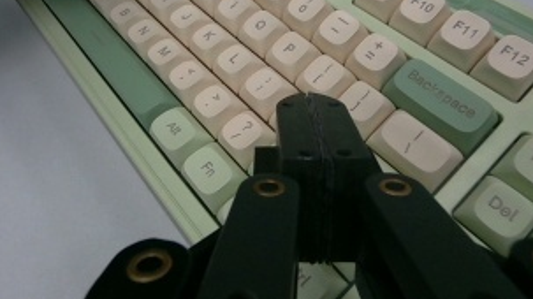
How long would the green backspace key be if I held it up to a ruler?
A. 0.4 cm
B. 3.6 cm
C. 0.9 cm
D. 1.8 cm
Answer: B
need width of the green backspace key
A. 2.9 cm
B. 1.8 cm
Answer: B
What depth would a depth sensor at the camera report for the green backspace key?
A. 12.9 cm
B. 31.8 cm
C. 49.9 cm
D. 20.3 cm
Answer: A
